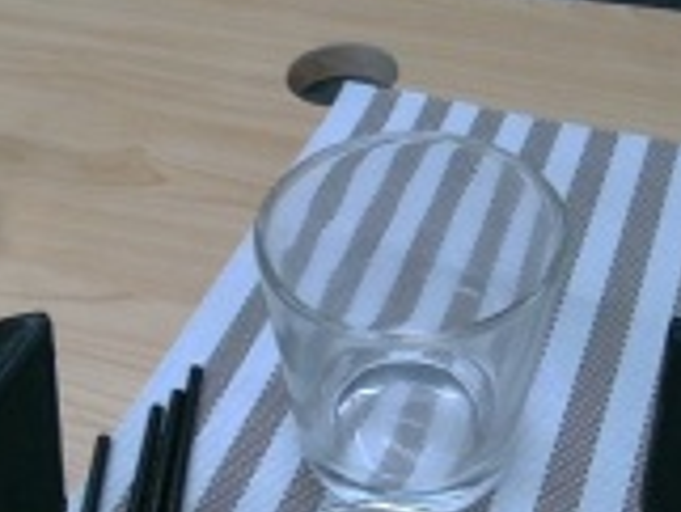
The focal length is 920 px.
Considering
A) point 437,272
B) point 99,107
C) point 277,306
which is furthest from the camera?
point 99,107

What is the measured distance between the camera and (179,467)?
0.27 meters

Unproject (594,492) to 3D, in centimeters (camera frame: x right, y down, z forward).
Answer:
(7.2, 6.8, 26.1)

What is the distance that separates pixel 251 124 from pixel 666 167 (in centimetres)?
16.6

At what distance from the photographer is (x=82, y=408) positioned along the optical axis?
29.3 centimetres

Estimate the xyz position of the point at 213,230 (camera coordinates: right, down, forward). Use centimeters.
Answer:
(-4.9, -0.9, 35.1)

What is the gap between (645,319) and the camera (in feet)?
1.01

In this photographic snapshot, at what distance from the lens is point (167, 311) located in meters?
0.32

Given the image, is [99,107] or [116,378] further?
[99,107]

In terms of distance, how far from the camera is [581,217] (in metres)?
0.34

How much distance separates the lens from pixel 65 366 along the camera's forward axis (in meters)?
0.31

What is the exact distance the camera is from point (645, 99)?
39.4cm

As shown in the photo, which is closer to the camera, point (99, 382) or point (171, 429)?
point (171, 429)

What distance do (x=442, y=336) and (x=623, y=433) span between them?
0.11 meters

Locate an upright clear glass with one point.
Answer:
[412,319]

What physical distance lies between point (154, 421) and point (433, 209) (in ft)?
0.35

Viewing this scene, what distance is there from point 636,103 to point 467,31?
0.09 meters

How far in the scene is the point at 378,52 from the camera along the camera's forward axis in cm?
43.2
